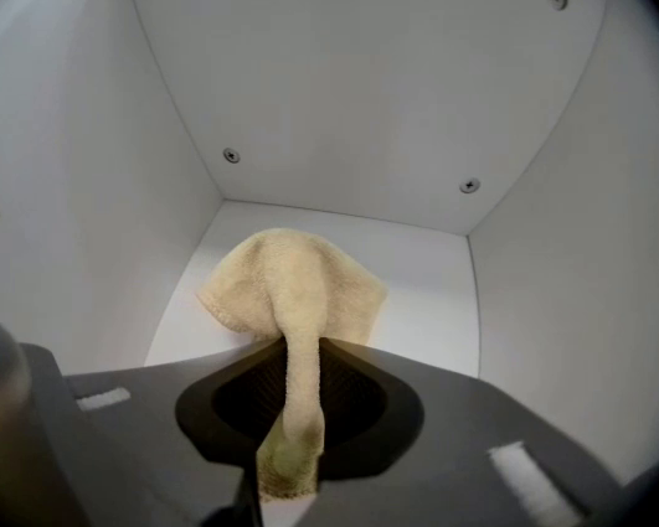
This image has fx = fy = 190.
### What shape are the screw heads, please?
Round

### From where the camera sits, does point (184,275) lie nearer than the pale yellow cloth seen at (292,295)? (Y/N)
N.

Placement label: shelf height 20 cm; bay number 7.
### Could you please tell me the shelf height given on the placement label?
20 cm

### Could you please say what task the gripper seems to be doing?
Handling a cloth in a white compartment

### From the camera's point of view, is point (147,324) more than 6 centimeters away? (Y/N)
Y.

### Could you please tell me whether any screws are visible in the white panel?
Yes, they are.

